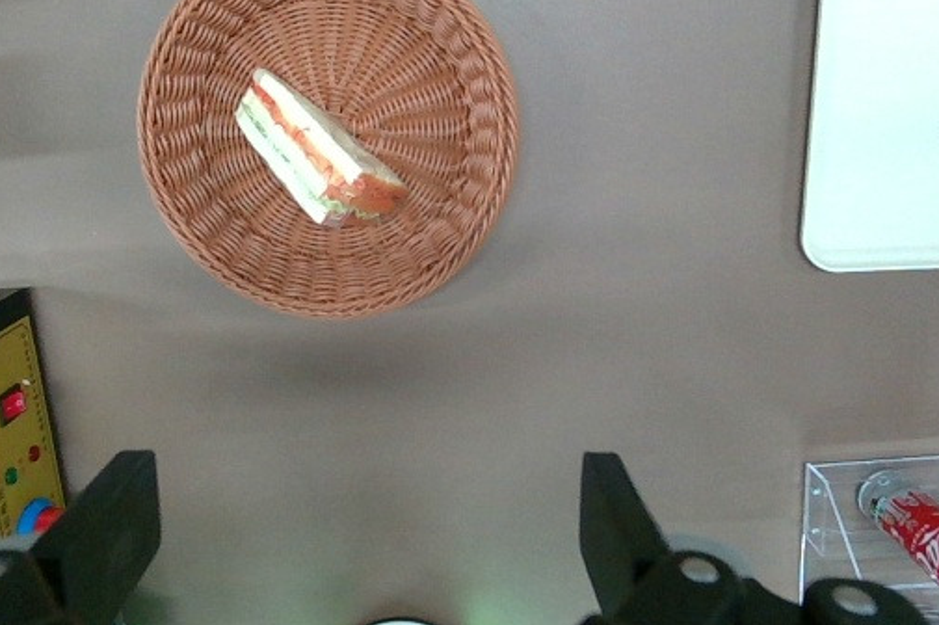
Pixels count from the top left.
Prompt: Determine how far the end effector tips are from the sandwich at (317, 147). Round it.
Response: 37 cm

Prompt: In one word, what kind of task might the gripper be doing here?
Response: Grasping

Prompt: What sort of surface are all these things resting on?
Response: They are on a plain, smooth grey surface, like a tabletop.

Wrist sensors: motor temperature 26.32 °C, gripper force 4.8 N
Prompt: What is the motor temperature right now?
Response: The motor temperature is 26.32 °C.

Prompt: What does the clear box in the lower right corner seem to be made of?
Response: Clear plastic or acrylic

